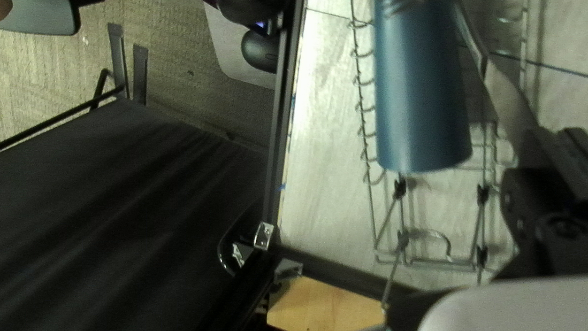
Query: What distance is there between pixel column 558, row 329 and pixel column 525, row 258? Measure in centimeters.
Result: 4.2
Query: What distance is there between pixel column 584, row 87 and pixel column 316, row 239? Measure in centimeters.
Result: 35.3
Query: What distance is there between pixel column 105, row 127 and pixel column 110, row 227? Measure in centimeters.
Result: 47.6
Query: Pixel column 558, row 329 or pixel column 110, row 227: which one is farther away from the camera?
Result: pixel column 110, row 227
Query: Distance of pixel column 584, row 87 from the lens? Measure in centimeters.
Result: 43.9
